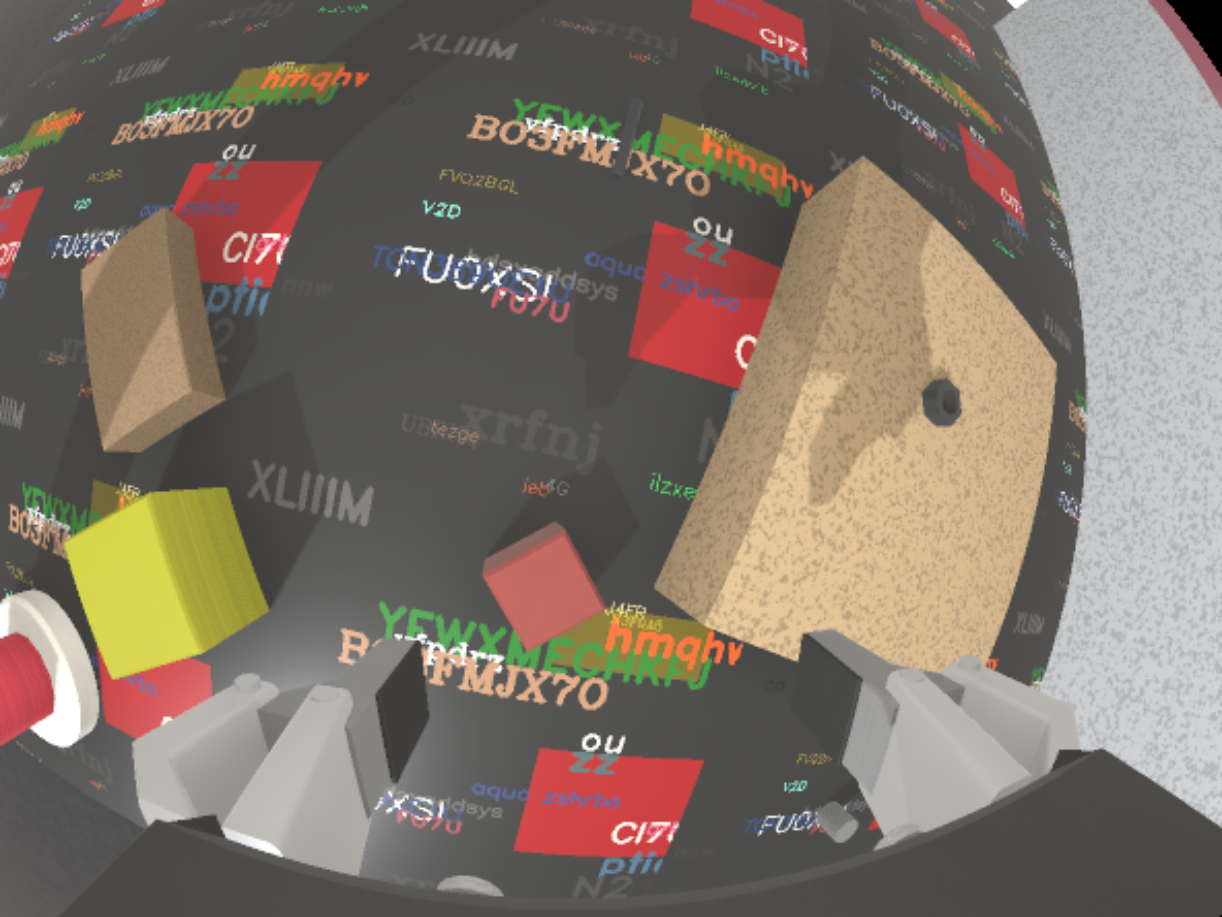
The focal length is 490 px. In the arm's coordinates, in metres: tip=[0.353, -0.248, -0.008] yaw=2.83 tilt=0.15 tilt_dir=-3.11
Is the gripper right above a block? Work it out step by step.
Block: at (541, 585)
Spot straight below the gripper: (571, 602)
Gap right in the picture ≈ -0.010 m
Gap up in the picture ≈ 0.006 m
Picture right, in the arm's axes = (cos(yaw), sin(yaw)) = (cos(2.83), sin(2.83)) = (-0.952, 0.307)
Picture up, in the arm's axes = (-sin(yaw), cos(yaw)) = (-0.307, -0.952)
Move = gap right · picture right + gap up · picture up = -0.010 · (-0.952, 0.307) + 0.006 · (-0.307, -0.952) = (0.008, -0.009) m
Goal = tip + move = (0.353, -0.248) + (0.008, -0.009) = (0.361, -0.257) m
Length of the move = √(0.008² + (-0.009)²) = 0.012 m
Lined up (within 0.02 m)? 0.012 < 0.02, so yes
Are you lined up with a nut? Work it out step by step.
Nut: at (934, 403)
Spot straight below the gripper: (571, 602)
Gap right in the picture ≈ 0.134 m
Gap up in the picture ≈ 0.069 m
Picture right, in the arm's axes = (cos(yaw), sin(yaw)) = (cos(2.83), sin(2.83)) = (-0.952, 0.307)
Picture up, in the arm's axes = (-sin(yaw), cos(yaw)) = (-0.307, -0.952)
Move = gap right · picture right + gap up · picture up = 0.134 · (-0.952, 0.307) + 0.069 · (-0.307, -0.952) = (-0.149, -0.025) m
Goal = tip + move = (0.353, -0.248) + (-0.149, -0.025) = (0.204, -0.273) m
Length of the move = √((-0.149)² + (-0.025)²) = 0.151 m
Lined up (within 0.02 m)? 0.151 ≥ 0.02, so no
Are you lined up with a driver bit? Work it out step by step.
Driver bit: at (626, 139)
Spot straight below the gripper: (571, 602)
Gap right in the picture ≈ 0.031 m
Gap up in the picture ≈ 0.195 m
Picture right, in the arm's axes = (cos(yaw), sin(yaw)) = (cos(2.83), sin(2.83)) = (-0.952, 0.307)
Picture up, in the arm's axes = (-sin(yaw), cos(yaw)) = (-0.307, -0.952)
Move = gap right · picture right + gap up · picture up = 0.031 · (-0.952, 0.307) + 0.195 · (-0.307, -0.952) = (-0.089, -0.176) m
Goal = tip + move = (0.353, -0.248) + (-0.089, -0.176) = (0.264, -0.424) m
Length of the move = √((-0.089)² + (-0.176)²) = 0.197 m
Lined up (within 0.02 m)? 0.197 ≥ 0.02, so no
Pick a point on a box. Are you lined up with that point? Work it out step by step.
Box: at (859, 447)
Spot straight below the gripper: (571, 602)
Gap right in the picture ≈ 0.098 m
Gap up in the picture ≈ 0.052 m
Picture right, in the arm's axes = (cos(yaw), sin(yaw)) = (cos(2.83), sin(2.83)) = (-0.952, 0.307)
Picture up, in the arm's axes = (-sin(yaw), cos(yaw)) = (-0.307, -0.952)
Move = gap right · picture right + gap up · picture up = 0.098 · (-0.952, 0.307) + 0.052 · (-0.307, -0.952) = (-0.109, -0.019) m
Goal = tip + move = (0.353, -0.248) + (-0.109, -0.019) = (0.244, -0.267) m
Length of the move = √((-0.109)² + (-0.019)²) = 0.111 m
Lined up (within 0.02 m)? 0.111 ≥ 0.02, so no
